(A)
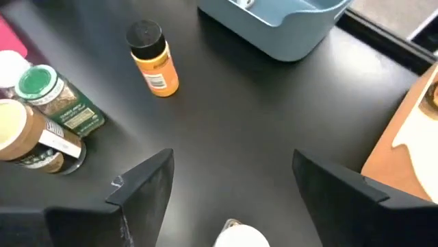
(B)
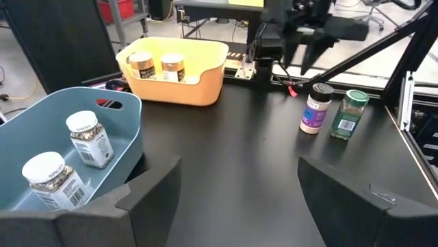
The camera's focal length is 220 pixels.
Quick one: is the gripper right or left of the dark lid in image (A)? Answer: right
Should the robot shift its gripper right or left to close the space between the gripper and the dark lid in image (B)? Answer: right
